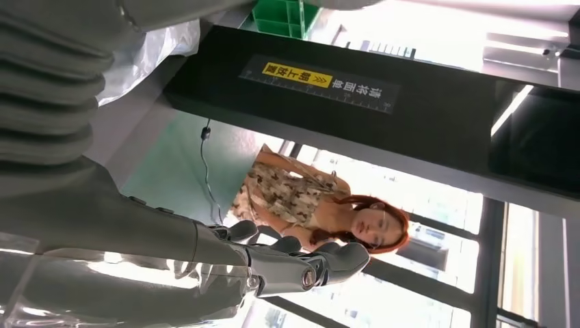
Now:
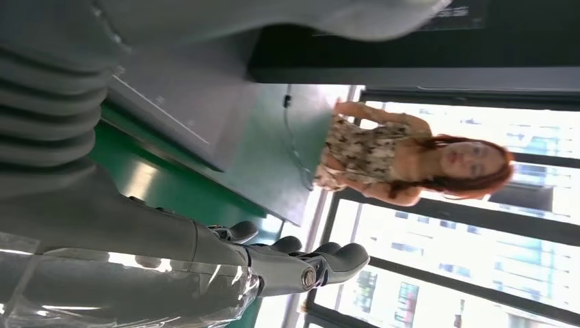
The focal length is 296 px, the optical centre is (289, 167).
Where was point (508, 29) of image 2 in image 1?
[410, 121]
